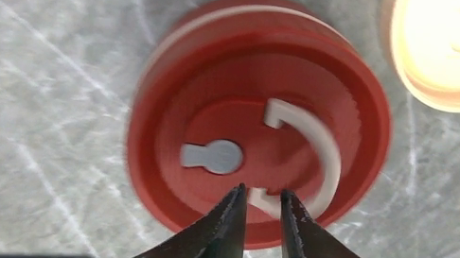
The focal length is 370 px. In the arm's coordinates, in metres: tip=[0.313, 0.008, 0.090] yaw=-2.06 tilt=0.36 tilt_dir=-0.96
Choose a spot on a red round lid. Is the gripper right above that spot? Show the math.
Red round lid: pixel (256, 97)
Spot straight below the gripper: (258, 170)
Offset right in the picture ≈ 0.001 m
Offset up in the picture ≈ 0.034 m
Picture right, in the arm's axes = (cos(yaw), sin(yaw)) = (cos(-2.06), sin(-2.06)) = (-0.470, -0.883)
Picture up, in the arm's axes = (-sin(yaw), cos(yaw)) = (0.883, -0.470)
Move = offset right × picture right + offset up × picture up = 0.001 × (-0.470, -0.883) + 0.034 × (0.883, -0.470) = (0.030, -0.017) m
New position = tip + move = (0.313, 0.008) + (0.030, -0.017) = (0.343, -0.009) m
Distance to move = √(0.030² + (-0.017)²) = 0.034 m
Lined up (within 0.02 m)? 0.034 ≥ 0.02, so no
